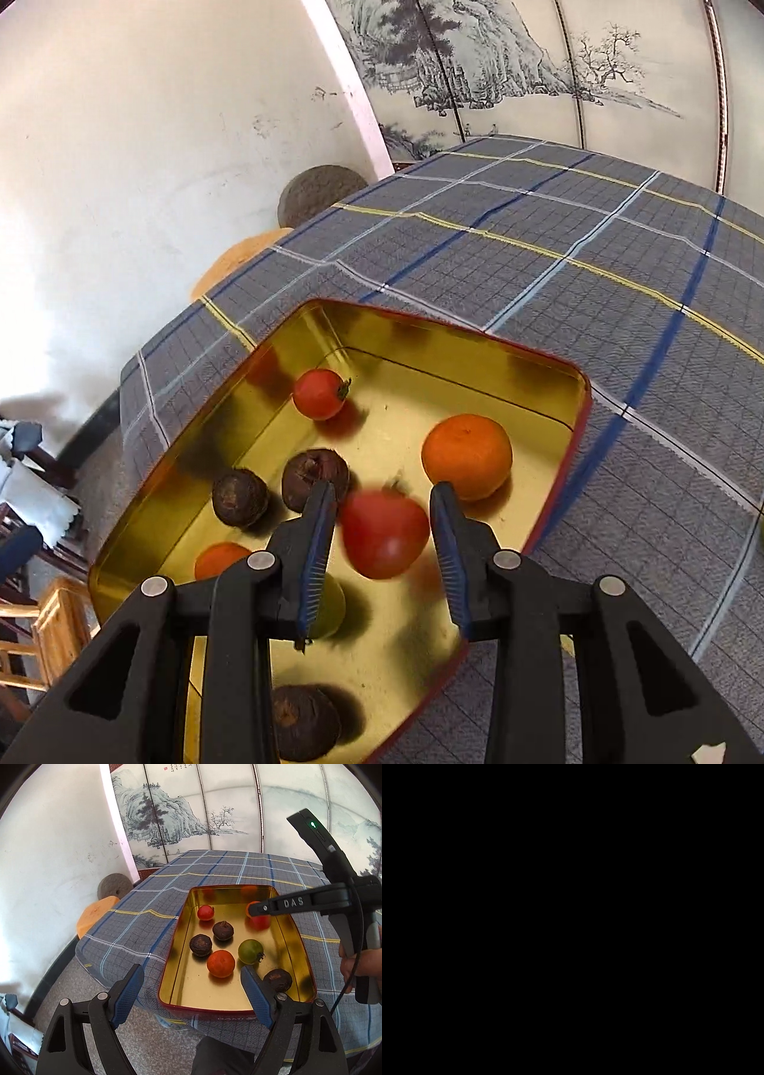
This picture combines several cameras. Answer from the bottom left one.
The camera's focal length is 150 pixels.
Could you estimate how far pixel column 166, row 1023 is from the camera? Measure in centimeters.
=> 63.8
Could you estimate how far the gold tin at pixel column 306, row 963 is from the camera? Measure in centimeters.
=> 13.3
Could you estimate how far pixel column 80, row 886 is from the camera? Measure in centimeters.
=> 113.8
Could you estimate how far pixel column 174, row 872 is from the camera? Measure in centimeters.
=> 52.0
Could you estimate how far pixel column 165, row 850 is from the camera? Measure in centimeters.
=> 134.0
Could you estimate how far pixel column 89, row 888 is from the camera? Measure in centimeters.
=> 124.7
